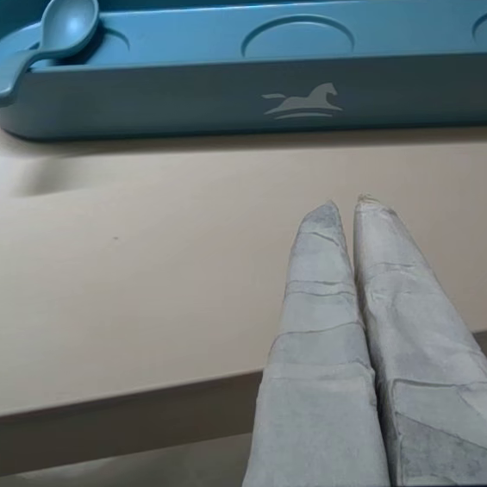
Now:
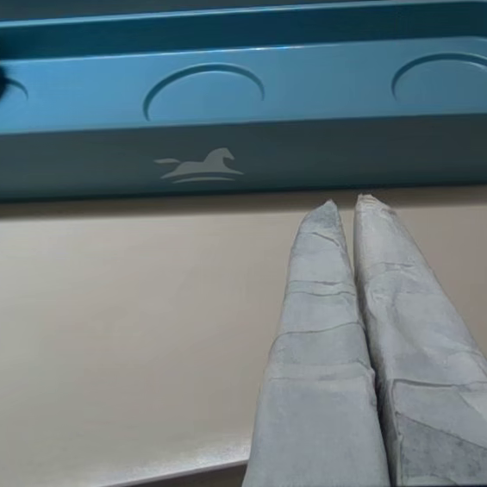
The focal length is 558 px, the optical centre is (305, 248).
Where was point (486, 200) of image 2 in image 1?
out of view
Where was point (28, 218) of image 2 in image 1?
[137, 153]
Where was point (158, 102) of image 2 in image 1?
[251, 48]
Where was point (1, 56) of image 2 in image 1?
[101, 6]
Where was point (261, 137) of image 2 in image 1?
[364, 73]
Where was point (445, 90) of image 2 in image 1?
out of view
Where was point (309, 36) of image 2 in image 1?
out of view
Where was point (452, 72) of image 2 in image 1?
out of view
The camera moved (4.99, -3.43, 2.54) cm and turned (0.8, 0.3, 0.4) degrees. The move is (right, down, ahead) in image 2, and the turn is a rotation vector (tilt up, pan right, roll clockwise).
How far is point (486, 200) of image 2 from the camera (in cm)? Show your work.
In image 1: out of view, so can't triangulate
Depth by eye ≈ 29.1 cm
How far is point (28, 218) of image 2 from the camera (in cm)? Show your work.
In image 1: (137, 153)
Lens distortion: small
Corrected for the turn = (137, 153) rotated by (-0.8, -0.3, -0.4) degrees = (134, 162)
Disparity in x = 134 - 28 = 106 px
Pixels from centre = 134 - 305 = -171 px
Depth = (focal length × move right - pixels from centre × move ahead) / disparity = (558 × 4.99 - (-171) × 2.54) / 106 = (2784.42 - (-434.34)) / 106 = 3218.76 / 106 = 30.4 cm
